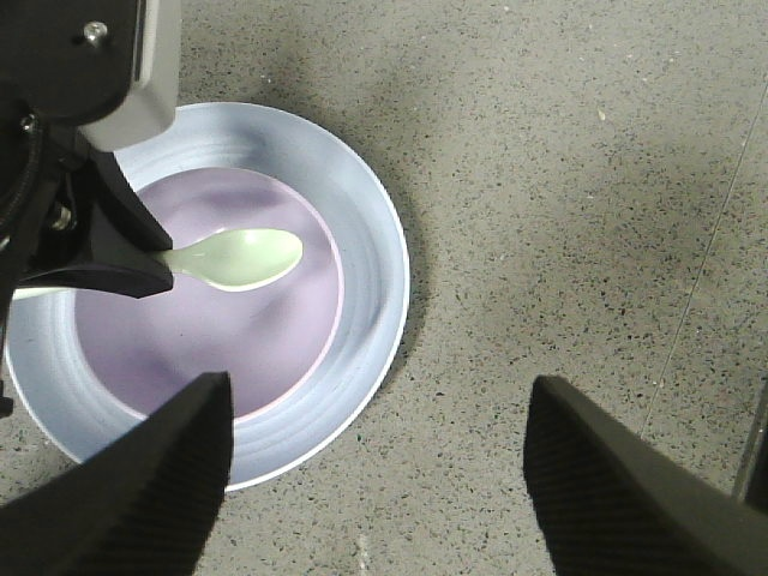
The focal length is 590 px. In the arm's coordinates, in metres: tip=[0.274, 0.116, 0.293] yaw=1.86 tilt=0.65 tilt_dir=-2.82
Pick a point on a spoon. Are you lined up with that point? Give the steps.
Spoon: at (235, 261)
Spot straight below the gripper: (383, 429)
Error right in the image ~ -0.070 m
Error up in the image ~ 0.073 m
Image right, in the arm's axes = (cos(yaw), sin(yaw)) = (cos(1.86), sin(1.86)) = (-0.285, 0.958)
Image up, in the arm's axes = (-sin(yaw), cos(yaw)) = (-0.958, -0.285)
Move = error right * image right + error up * image up = -0.070 * (-0.285, 0.958) + 0.073 * (-0.958, -0.285) = (-0.050, -0.088) m
New position = tip + move = (0.274, 0.116) + (-0.050, -0.088) = (0.224, 0.028) m
Distance to move = sqrt((-0.050)**2 + (-0.088)**2) = 0.101 m
Lined up (within 0.02 m)? 0.101 >= 0.02, so no
